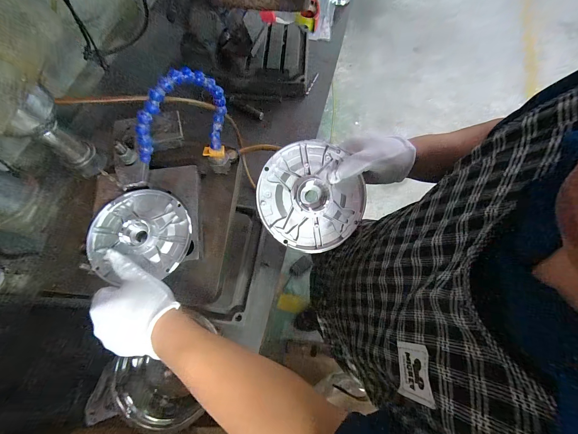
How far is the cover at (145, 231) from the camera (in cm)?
35.1
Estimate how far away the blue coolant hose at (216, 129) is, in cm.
32.0
